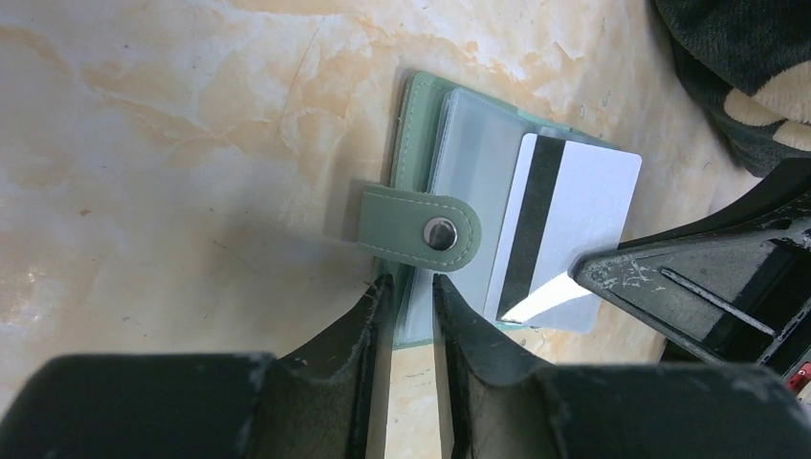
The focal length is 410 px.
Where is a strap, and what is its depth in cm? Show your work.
Location: (421, 228)
Opposite edges: (412, 266), (424, 193)
Size in the image = sqrt((424 - 412)^2 + (266 - 193)^2) = 74 px
Real size ≈ 2.2 cm
Depth = focal length * real size / size in the image = 410 * 2.2 / 74 = 12.2 cm
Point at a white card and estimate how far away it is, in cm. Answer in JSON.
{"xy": [583, 201], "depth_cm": 18.3}
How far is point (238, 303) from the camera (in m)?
0.123
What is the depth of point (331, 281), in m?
0.142
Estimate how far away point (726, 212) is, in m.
0.193
